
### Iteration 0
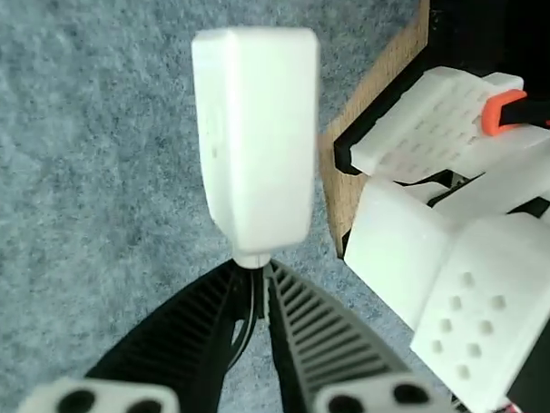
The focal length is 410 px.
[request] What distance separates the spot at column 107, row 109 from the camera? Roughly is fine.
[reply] approx. 13 cm
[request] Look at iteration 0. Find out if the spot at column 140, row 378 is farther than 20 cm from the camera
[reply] no
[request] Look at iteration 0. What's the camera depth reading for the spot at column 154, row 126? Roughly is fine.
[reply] approx. 14 cm

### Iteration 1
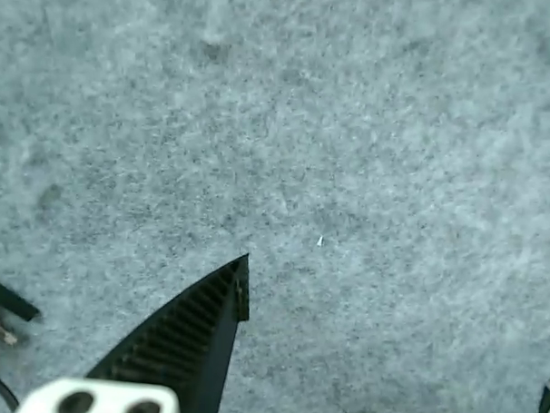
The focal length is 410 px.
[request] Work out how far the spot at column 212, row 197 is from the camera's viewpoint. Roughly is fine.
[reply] approx. 13 cm
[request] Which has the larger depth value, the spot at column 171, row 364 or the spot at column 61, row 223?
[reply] the spot at column 61, row 223
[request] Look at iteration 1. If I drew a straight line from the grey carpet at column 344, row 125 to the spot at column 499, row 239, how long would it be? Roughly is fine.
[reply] approx. 7 cm
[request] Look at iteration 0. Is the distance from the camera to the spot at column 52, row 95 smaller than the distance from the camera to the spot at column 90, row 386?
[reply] no
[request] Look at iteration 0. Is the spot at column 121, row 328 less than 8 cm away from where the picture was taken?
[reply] no
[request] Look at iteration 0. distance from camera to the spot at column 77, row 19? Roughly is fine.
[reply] approx. 11 cm
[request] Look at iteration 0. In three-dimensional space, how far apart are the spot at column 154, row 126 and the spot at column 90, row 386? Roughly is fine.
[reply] approx. 9 cm
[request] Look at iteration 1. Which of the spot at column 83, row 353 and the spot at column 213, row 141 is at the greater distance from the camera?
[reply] the spot at column 83, row 353
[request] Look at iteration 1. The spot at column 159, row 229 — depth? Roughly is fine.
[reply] approx. 13 cm
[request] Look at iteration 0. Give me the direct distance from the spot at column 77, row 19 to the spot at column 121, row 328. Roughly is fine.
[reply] approx. 12 cm
